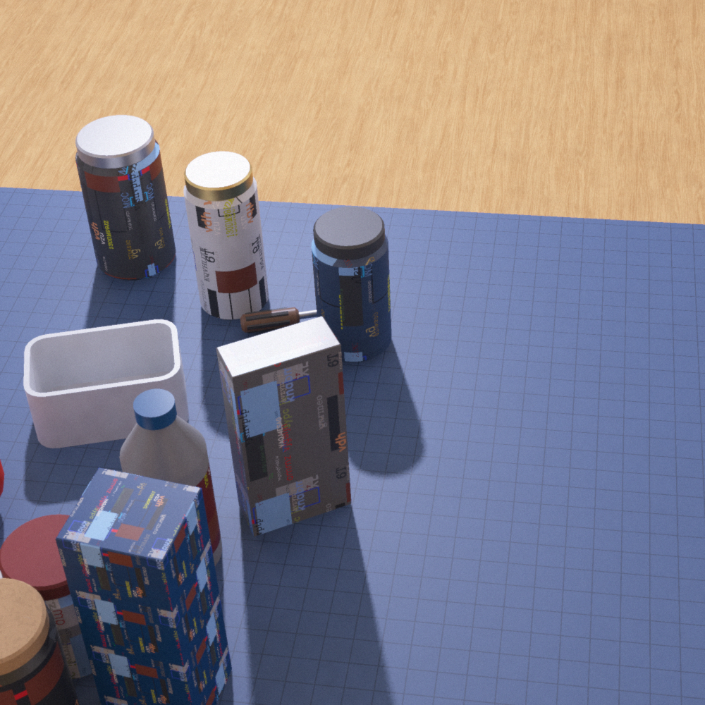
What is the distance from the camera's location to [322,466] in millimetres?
1109

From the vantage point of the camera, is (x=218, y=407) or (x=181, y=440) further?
(x=218, y=407)

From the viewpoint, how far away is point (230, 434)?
42.91 inches

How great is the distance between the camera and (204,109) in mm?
2971

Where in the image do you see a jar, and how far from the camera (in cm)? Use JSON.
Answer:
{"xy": [225, 235], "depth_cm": 126.3}

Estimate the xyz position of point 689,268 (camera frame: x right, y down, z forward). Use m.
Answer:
(0.327, -0.081, 1.363)

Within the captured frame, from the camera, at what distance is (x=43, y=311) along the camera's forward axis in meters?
1.358

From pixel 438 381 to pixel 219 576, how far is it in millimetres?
283

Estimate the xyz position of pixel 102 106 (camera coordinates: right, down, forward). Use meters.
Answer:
(-0.533, -0.526, 3.001)

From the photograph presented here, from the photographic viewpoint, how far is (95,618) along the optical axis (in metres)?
0.922

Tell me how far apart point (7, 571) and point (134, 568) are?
14.6 cm

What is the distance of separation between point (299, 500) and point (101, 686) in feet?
0.748

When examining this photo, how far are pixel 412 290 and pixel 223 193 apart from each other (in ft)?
0.736

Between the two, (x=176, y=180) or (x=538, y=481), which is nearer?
(x=538, y=481)

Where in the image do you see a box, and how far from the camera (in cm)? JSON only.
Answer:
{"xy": [286, 424], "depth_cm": 106.5}

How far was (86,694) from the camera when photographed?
3.350ft

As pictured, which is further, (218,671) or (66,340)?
(66,340)

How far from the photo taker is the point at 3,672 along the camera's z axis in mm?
898

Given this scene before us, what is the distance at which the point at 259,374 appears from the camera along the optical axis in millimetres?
1023
